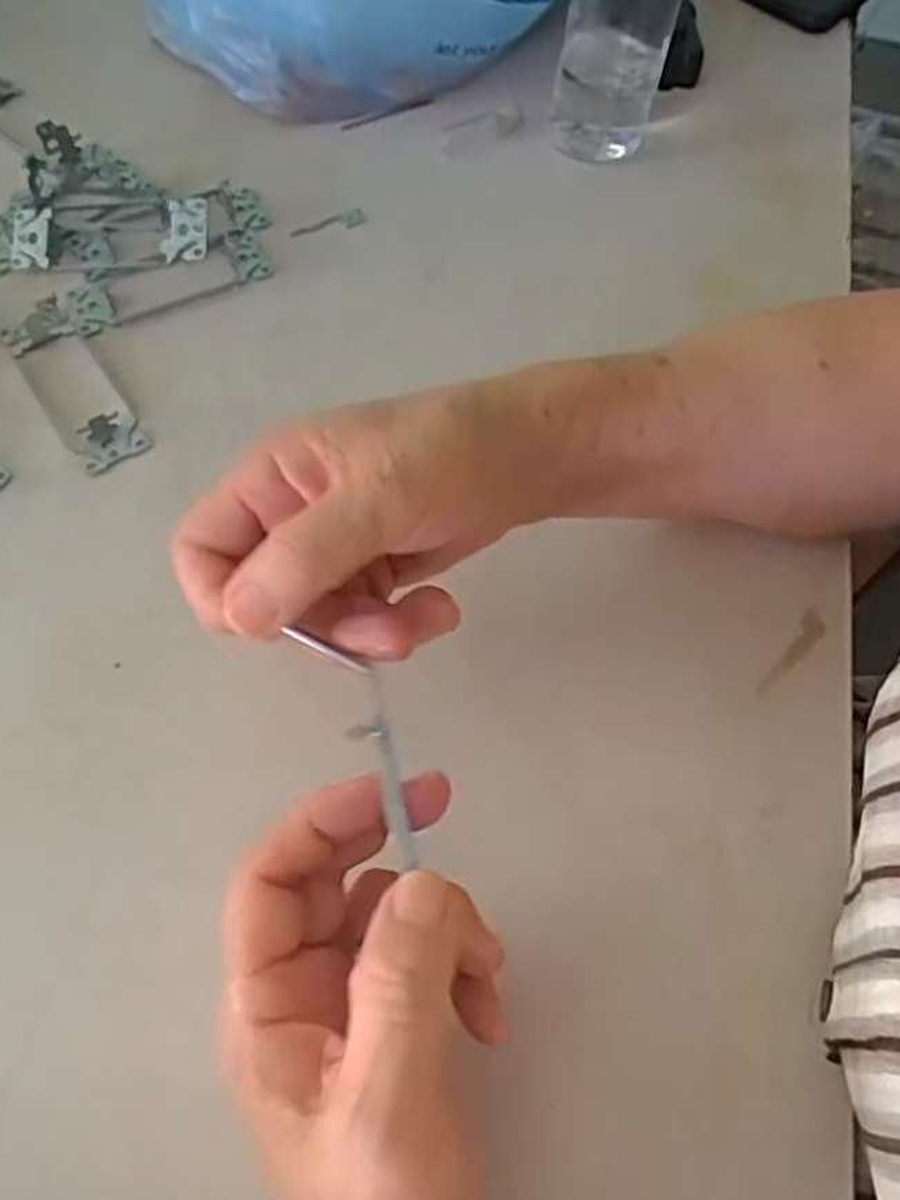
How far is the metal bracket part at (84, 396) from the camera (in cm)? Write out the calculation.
Endpoints: (35, 303), (136, 456)
Actual size ≈ 8.8 cm
Size in the image = √((136 - 35)² + (456 - 303)²) = 183 px
Focal length ≈ 860 px
Depth = focal length × actual size / size in the image = 860 × 8.8 / 183 = 41.4 cm
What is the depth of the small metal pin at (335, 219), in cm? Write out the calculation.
Endpoints: (290, 236), (364, 212)
Actual size ≈ 4.4 cm
Size in the image = √((364 - 290)² + (236 - 212)²) = 78 px
Depth = focal length × actual size / size in the image = 860 × 4.4 / 78 = 48.5 cm
